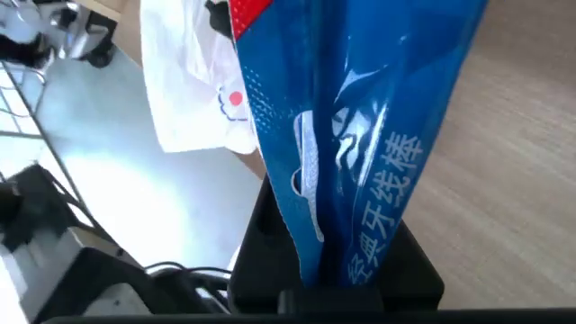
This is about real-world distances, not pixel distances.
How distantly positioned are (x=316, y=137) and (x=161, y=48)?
13.65 inches

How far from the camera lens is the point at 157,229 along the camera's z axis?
166.2 centimetres

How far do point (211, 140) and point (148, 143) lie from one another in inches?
63.91

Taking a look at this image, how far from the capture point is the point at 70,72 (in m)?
2.323

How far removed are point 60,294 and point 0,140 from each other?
100.82 inches

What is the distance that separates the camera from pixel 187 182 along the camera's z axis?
1582 millimetres

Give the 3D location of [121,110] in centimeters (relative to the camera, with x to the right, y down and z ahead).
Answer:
(-109.7, -33.8, 193.3)

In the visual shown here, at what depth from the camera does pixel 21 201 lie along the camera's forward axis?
46.9 centimetres

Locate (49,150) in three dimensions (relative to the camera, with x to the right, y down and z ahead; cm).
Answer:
(-191.6, -8.4, 233.4)

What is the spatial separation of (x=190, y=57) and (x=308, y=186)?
0.357 meters

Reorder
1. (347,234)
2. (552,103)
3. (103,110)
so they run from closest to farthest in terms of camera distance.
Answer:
1. (347,234)
2. (552,103)
3. (103,110)

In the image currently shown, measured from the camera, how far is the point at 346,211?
65 mm

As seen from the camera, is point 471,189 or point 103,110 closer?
point 471,189

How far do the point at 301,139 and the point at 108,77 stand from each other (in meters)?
2.429

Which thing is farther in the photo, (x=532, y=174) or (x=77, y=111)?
(x=77, y=111)

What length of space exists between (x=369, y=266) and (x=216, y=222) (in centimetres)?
147.0

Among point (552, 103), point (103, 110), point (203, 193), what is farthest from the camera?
point (103, 110)

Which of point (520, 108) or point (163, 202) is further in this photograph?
point (163, 202)

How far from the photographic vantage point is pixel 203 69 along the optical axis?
0.388m

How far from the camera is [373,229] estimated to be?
6.3cm

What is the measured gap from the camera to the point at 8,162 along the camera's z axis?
2259 millimetres

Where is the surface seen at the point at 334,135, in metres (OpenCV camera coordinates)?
(0.010, -0.005, 0.062)

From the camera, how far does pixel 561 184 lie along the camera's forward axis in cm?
26.0
